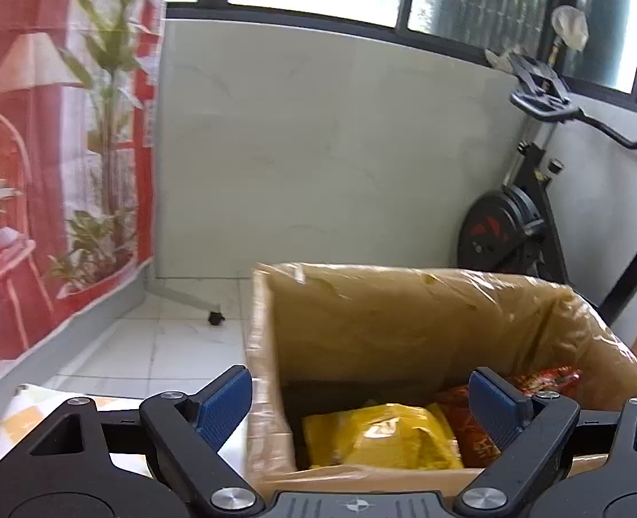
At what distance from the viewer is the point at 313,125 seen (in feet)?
4.812

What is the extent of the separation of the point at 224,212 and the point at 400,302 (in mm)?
1311

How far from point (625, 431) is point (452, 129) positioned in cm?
164.3

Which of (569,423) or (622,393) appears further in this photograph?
(622,393)

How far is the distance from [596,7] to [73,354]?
233.4 cm

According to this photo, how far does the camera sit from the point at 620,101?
1.170 meters

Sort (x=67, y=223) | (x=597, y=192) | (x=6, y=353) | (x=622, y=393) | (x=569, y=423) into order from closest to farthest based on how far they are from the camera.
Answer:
(x=569, y=423), (x=622, y=393), (x=6, y=353), (x=67, y=223), (x=597, y=192)

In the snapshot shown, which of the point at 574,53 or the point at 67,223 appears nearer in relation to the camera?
the point at 67,223

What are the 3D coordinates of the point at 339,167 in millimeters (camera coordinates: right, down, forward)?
(77, -344, 1552)

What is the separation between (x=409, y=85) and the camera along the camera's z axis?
1447 mm

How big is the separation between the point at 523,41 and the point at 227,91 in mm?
1310

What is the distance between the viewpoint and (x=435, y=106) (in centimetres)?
149.5

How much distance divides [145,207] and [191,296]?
1.372 ft

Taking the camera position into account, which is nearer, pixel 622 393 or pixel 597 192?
pixel 622 393

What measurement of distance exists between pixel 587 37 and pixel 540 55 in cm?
28.5

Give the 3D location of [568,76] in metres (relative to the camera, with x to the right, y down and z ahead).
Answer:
(1.071, -0.823, 1.481)

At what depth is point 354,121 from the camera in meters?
1.483

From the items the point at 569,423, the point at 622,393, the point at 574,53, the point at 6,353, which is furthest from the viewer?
the point at 574,53

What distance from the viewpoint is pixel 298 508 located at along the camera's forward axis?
5.5 cm

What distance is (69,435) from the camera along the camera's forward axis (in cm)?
8.0

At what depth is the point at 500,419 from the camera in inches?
3.89

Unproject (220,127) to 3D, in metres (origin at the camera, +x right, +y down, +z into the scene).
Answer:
(-0.354, -0.462, 1.414)

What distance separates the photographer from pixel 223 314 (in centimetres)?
145.3
